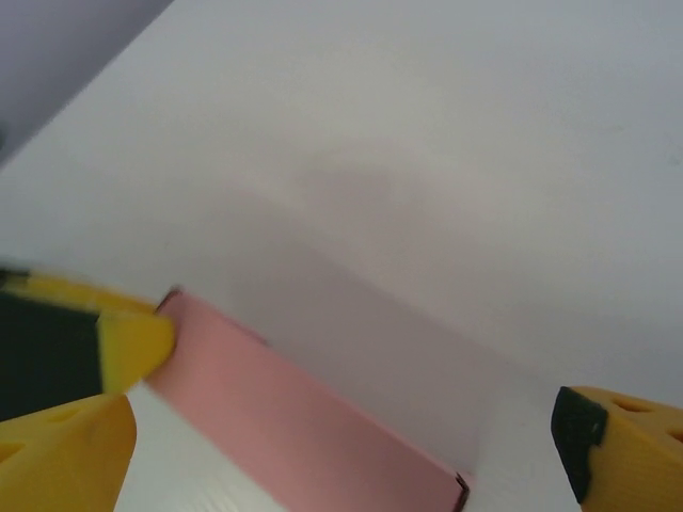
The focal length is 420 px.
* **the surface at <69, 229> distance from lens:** 38 centimetres
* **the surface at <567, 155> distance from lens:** 28 centimetres
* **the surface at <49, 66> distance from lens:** 50 centimetres
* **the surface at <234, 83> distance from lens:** 41 centimetres
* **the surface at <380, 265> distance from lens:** 28 centimetres
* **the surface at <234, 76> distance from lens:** 42 centimetres
